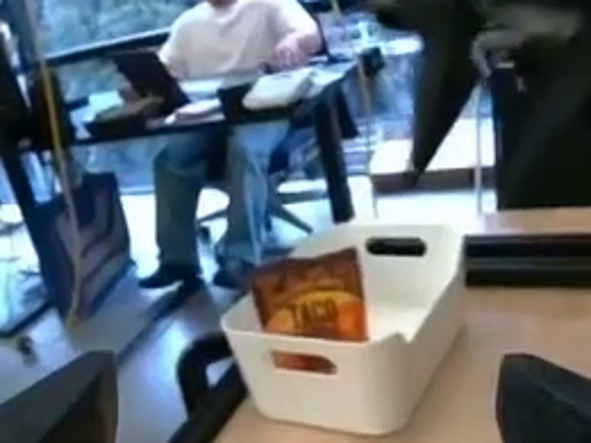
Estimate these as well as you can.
Prompt: From the camera's point of view, how much farther is point x=421, y=257 than point x=392, y=441? I need it in inches. Digits only.
Response: 5.4

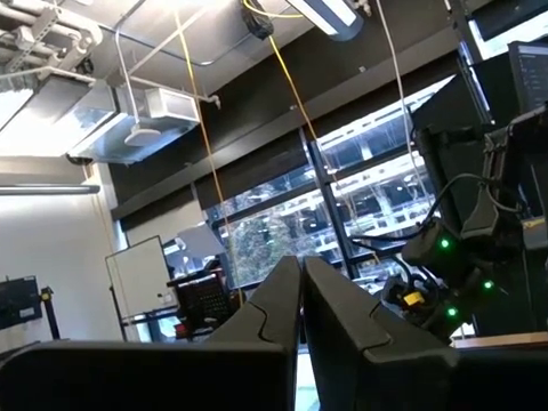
Prompt: From the camera's point of view, how much farther is point x=59, y=175 than point x=354, y=78? I need it in inches. Digits only.
Response: 33.9

